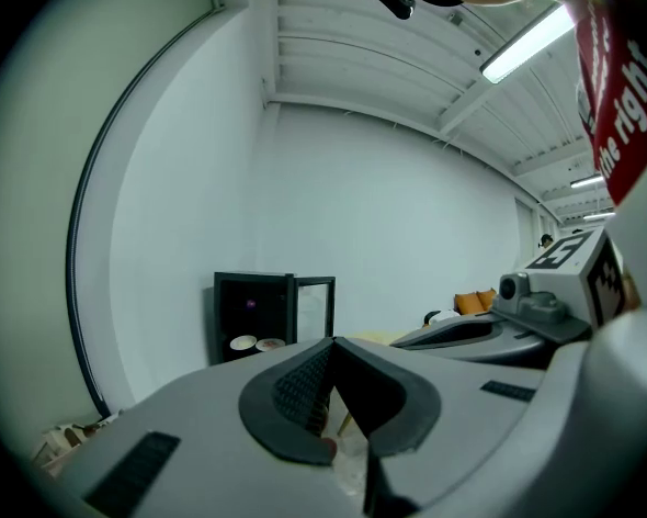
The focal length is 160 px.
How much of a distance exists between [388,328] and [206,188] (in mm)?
1736

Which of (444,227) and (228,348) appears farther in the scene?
(444,227)

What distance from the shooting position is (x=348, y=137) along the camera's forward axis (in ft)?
4.80

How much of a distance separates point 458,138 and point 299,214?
230.3cm

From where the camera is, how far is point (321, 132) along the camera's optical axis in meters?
1.44

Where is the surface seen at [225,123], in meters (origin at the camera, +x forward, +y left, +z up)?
(0.724, 0.580, 0.783)

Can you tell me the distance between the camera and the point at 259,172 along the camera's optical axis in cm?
131.3

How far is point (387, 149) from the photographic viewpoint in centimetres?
150.9

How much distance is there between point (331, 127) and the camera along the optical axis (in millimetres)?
1452

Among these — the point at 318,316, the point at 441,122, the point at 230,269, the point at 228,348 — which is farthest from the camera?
the point at 441,122

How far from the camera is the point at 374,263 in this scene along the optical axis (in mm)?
1425

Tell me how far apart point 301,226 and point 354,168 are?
77.4 centimetres

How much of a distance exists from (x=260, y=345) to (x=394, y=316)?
119.0 centimetres

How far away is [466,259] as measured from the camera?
1.57 meters

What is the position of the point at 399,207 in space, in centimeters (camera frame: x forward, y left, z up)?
(148.1, -74.1, 50.0)

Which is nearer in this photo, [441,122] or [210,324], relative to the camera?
[210,324]

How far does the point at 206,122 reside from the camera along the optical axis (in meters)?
0.56

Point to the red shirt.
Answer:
[622, 98]
